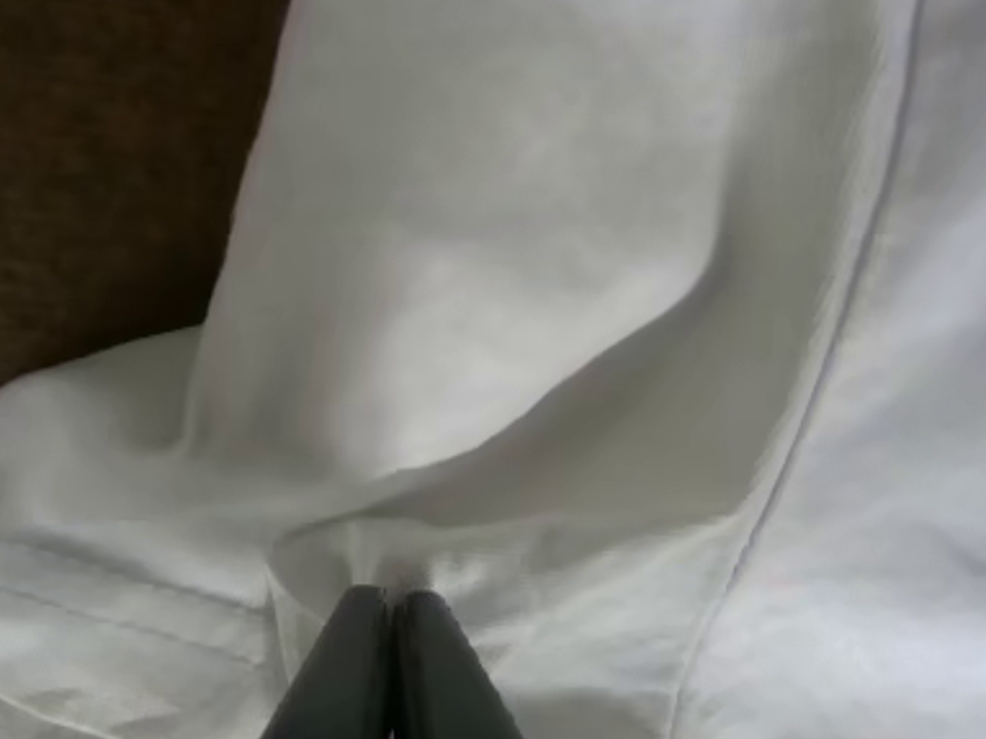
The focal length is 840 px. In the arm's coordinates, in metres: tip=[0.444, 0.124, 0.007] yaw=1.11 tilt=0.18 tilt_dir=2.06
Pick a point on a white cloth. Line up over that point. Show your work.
White cloth: pixel (701, 356)
Spot straight below the gripper: (379, 579)
Error right in the image ~ 0.040 m
Error up in the image ~ 0.028 m
Image right, in the arm's axes = (cos(yaw), sin(yaw)) = (cos(1.11), sin(1.11)) = (0.445, 0.896)
Image up, in the arm's axes = (-sin(yaw), cos(yaw)) = (-0.896, 0.445)
Move = error right * image right + error up * image up = 0.040 * (0.445, 0.896) + 0.028 * (-0.896, 0.445) = (-0.007, 0.048) m
New position = tip + move = (0.444, 0.124) + (-0.007, 0.048) = (0.437, 0.172) m
Distance to move = sqrt((-0.007)**2 + 0.048**2) = 0.049 m
Lined up before moving (within 0.02 m)? 0.049 >= 0.02, so no
